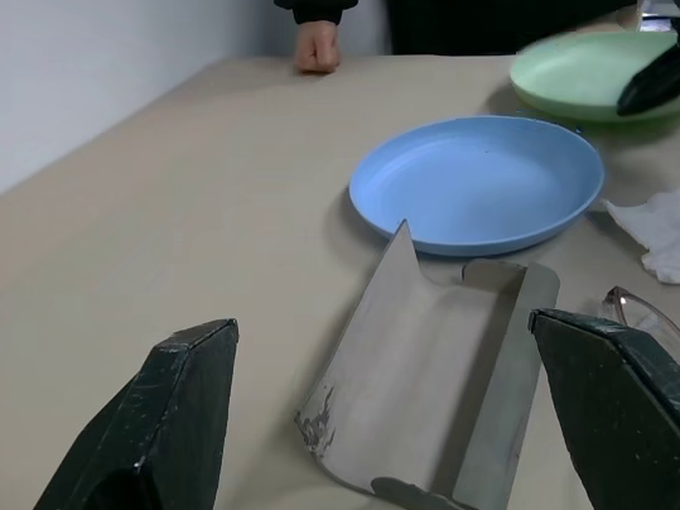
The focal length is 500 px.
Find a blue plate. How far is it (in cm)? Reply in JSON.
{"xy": [476, 183], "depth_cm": 39.8}
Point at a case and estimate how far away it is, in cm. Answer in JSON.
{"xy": [430, 408], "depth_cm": 25.2}
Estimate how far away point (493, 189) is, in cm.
38.8
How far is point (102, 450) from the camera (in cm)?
6.2
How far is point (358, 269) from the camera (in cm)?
35.4
